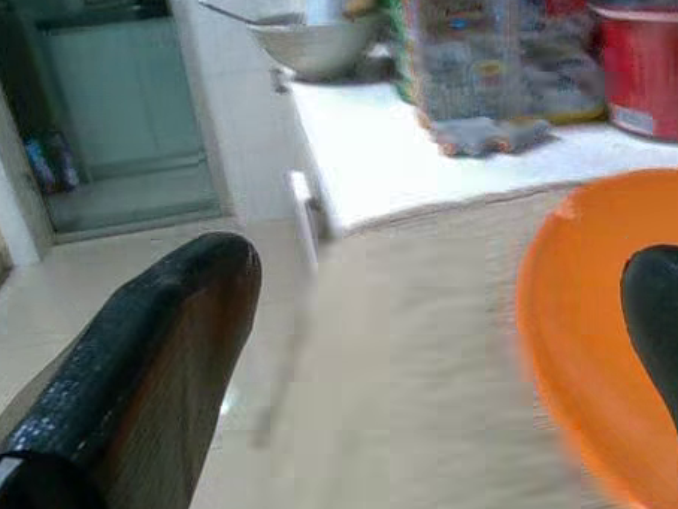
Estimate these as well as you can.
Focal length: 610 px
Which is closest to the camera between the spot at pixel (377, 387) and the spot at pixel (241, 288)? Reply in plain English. Of the two, the spot at pixel (377, 387) and the spot at pixel (241, 288), the one nearest the camera is the spot at pixel (241, 288).
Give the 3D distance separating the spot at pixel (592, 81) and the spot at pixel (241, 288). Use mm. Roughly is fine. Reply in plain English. Measured point to point, the spot at pixel (592, 81) and the spot at pixel (241, 288) are 400 millimeters apart.
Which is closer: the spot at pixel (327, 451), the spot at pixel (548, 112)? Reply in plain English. Between the spot at pixel (327, 451) and the spot at pixel (548, 112), the one that comes first in depth is the spot at pixel (327, 451).
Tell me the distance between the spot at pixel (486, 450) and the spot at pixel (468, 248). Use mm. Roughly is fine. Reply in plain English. In the real scene, the spot at pixel (486, 450) and the spot at pixel (468, 248) are separated by 123 millimeters, point to point.
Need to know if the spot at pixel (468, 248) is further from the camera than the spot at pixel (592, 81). nope
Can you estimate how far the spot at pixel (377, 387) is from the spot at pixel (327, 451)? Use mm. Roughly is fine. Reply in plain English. As the crow flies, the spot at pixel (327, 451) to the spot at pixel (377, 387) is 33 millimeters.
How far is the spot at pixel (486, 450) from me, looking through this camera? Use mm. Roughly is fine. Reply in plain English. In camera coordinates, the spot at pixel (486, 450) has a depth of 180 millimeters.
